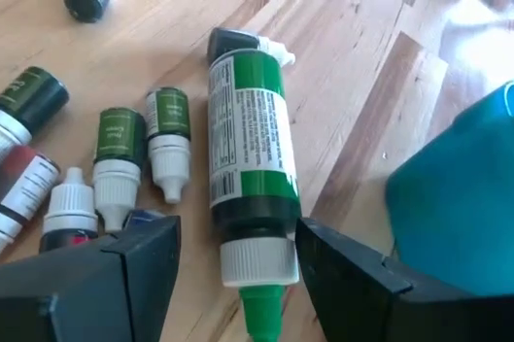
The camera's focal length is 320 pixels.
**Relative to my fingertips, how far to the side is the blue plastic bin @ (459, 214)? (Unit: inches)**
3.2 in right

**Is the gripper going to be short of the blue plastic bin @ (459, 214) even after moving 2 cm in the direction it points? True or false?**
false

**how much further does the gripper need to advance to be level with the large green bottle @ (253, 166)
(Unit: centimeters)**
1.1 cm

